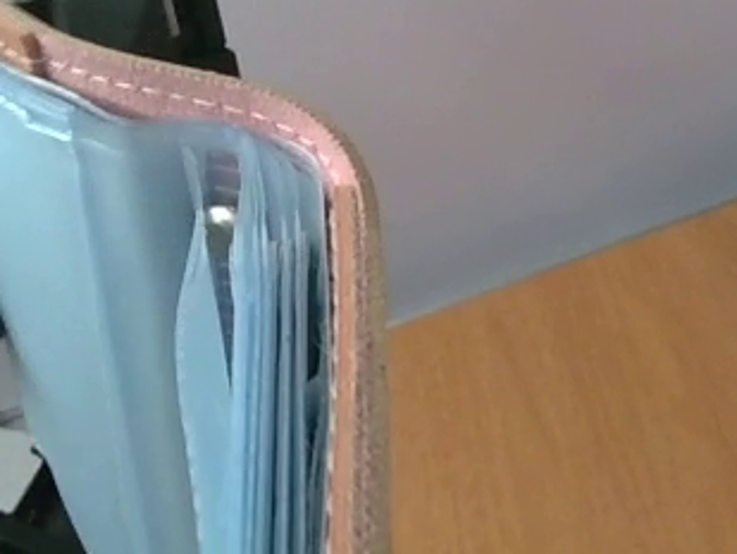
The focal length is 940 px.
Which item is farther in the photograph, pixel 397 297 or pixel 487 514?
pixel 397 297

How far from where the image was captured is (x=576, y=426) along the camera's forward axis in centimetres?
55.2

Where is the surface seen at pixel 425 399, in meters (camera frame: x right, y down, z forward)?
(0.037, 0.081, 0.623)

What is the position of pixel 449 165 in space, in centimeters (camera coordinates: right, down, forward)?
(5.9, -8.2, 70.6)

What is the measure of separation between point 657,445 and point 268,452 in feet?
1.578

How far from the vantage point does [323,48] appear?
0.653 meters

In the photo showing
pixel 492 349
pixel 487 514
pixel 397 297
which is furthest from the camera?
pixel 397 297

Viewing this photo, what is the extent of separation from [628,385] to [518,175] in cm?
21.0

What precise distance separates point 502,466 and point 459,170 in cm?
24.6

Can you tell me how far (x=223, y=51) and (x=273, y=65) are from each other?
17.74 inches

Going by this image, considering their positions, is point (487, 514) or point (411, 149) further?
point (411, 149)

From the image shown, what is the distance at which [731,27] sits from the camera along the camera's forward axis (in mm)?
654

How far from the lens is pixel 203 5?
0.214m

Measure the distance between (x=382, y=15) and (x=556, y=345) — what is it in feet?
0.815

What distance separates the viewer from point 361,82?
0.667 meters

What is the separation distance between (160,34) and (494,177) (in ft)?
1.797

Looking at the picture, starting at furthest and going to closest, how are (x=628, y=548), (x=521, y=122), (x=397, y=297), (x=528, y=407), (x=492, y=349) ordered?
1. (x=397, y=297)
2. (x=521, y=122)
3. (x=492, y=349)
4. (x=528, y=407)
5. (x=628, y=548)

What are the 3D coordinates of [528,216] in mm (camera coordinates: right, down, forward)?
(121, -46, 731)

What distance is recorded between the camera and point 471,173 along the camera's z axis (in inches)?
27.95

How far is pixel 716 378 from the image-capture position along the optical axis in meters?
0.537

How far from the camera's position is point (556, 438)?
0.551 metres

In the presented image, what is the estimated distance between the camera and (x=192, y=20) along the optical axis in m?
0.213
